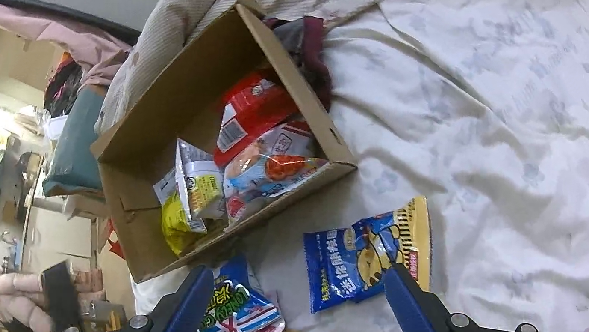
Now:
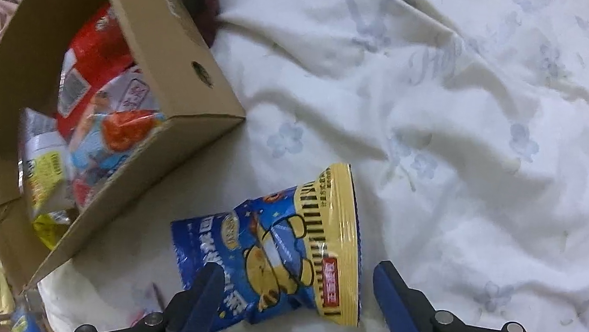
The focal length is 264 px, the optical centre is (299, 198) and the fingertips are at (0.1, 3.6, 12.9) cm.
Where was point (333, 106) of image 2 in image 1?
[415, 160]
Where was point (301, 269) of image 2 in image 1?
[396, 256]
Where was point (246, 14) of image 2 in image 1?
[354, 93]
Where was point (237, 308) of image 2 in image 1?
[348, 289]
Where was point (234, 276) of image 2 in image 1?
[349, 268]
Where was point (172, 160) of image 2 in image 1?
[311, 190]
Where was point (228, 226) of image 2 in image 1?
[348, 235]
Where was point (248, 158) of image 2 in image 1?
[361, 194]
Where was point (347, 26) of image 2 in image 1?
[422, 105]
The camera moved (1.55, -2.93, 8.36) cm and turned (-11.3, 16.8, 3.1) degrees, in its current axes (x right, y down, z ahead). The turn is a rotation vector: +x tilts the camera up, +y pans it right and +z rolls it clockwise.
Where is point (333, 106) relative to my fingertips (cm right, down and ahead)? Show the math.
In image 1: (415, 160)
Lens distortion: small
With the camera's turn undone = (415, 160) rotated by (11.3, -16.8, -3.1) degrees = (331, 105)
Shift in x = 331 - 333 = -2 px, too small to triangulate
Estimated depth ≈ 13.7 cm
Right of the camera ≈ 1.9 cm
Down from the camera ≈ -5.0 cm
From the fingertips = (right, down, depth) - fingertips = (1.9, -5.0, 13.7) - (0.1, 3.6, 12.9) = (1.8, -8.6, 0.8) cm
Would the fingertips close on that exact spot? no
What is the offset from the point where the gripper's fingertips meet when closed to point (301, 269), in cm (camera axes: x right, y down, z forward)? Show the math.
In image 1: (396, 256)
Lens distortion: small
With the camera's turn undone = (396, 256) rotated by (11.3, -16.8, -3.1) degrees = (315, 198)
Shift in y = 198 - 269 = -71 px
Pixels from centre = 198 - 198 = 0 px
Depth = (focal length * move down - pixels from centre * move ahead) / shift = (264 * (-2.93) - 0 * 8.36) / (-71) = (-773.52 - 0) / (-71) = -773.52 / (-71) = 10.9 cm
Right of the camera = (x - centre x) * depth / focal length = (301 - 299) * 10.9 / 264 = 0.1 cm
Down from the camera = (y - centre y) * depth / focal length = (269 - 198) * 10.9 / 264 = 2.9 cm
From the fingertips = (right, down, depth) - fingertips = (0.1, 2.9, 10.9) - (0.1, 3.6, 12.9) = (0.0, -0.7, -2.0) cm
Would the fingertips close on that exact spot? maybe
